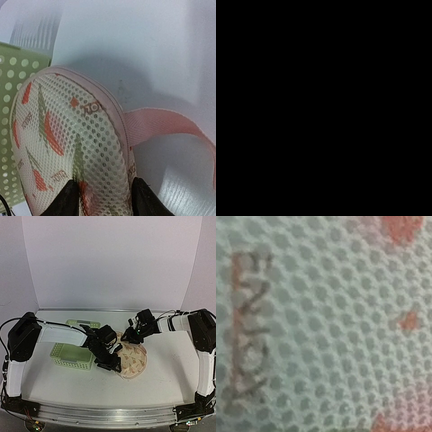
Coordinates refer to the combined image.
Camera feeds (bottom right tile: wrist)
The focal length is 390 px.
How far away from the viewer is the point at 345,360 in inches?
2.53

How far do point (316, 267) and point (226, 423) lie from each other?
0.093 feet

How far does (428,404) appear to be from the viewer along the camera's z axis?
3.06 inches

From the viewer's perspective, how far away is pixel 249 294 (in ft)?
0.176

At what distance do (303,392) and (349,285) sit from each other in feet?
0.062

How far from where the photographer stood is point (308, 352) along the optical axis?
0.060 m

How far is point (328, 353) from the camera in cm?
6.2

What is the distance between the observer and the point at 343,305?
61 millimetres

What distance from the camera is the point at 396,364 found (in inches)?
2.77

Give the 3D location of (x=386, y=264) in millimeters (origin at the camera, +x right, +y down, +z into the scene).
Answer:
(11, -10, 64)

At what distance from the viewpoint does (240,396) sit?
58 millimetres

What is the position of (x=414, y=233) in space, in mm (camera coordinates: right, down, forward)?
(16, -15, 64)

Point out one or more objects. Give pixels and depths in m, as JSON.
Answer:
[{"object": "bag", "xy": [268, 262], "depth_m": 0.054}]
